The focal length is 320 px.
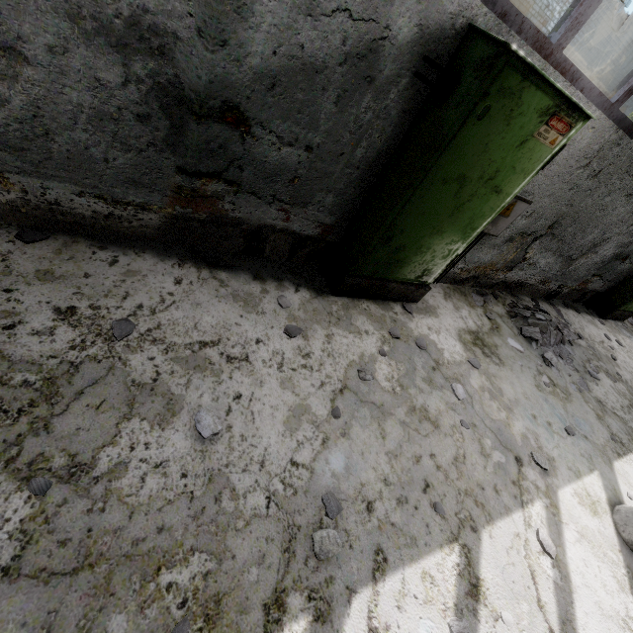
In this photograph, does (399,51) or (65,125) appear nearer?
(65,125)

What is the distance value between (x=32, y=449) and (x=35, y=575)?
592 millimetres

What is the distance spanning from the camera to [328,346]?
3158 mm

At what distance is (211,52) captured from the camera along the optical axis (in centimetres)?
204

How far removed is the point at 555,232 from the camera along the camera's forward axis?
4.92 m

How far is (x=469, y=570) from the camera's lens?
235 centimetres

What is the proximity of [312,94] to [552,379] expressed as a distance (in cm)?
498

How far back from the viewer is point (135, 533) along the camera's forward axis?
1688 mm

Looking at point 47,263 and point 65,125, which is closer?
point 65,125

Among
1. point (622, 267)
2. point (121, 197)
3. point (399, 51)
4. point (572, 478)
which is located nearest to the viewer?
point (399, 51)

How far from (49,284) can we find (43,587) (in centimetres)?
187

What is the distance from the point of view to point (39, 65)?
1862 mm

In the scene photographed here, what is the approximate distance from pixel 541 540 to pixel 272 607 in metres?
2.45

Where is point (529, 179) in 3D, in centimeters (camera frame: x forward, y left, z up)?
(313, -211, 136)

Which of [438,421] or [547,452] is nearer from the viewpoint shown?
[438,421]

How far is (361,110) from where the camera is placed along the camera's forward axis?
260 cm

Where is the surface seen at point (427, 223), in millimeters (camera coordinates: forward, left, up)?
(3209, -1128, 948)

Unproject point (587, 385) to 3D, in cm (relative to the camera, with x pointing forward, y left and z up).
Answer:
(508, -434, -110)

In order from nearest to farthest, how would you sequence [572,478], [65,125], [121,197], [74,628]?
[74,628] < [65,125] < [121,197] < [572,478]

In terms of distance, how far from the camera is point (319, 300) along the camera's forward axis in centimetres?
355

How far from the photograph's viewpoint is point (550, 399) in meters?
4.34

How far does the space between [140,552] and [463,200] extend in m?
3.64

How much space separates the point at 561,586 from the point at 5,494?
393 cm
